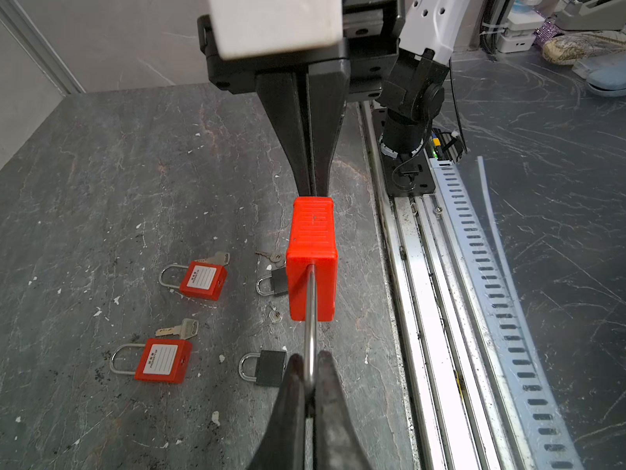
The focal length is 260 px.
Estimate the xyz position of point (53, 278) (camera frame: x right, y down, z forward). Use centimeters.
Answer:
(-36.8, 5.7, 37.3)

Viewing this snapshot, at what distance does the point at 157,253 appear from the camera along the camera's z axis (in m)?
0.381

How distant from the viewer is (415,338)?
301mm

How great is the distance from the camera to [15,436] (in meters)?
0.280

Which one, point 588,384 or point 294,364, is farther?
point 588,384

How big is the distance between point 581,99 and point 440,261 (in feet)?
1.449

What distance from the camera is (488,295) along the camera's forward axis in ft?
1.036

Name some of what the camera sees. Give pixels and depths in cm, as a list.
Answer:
- steel shackle (310, 322): 9.1 cm

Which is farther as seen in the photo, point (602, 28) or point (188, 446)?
point (602, 28)

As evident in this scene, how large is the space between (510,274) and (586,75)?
0.466m

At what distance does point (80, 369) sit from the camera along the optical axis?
12.12 inches

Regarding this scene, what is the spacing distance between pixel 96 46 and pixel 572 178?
986 millimetres

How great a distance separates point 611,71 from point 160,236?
2.714 ft

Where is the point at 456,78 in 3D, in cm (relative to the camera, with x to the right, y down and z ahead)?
(30.3, -30.9, 54.3)

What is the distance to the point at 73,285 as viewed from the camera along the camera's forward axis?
1.196 ft

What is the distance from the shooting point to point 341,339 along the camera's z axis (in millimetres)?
304

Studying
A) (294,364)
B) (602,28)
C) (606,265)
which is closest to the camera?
(294,364)

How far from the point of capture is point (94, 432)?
27.7cm
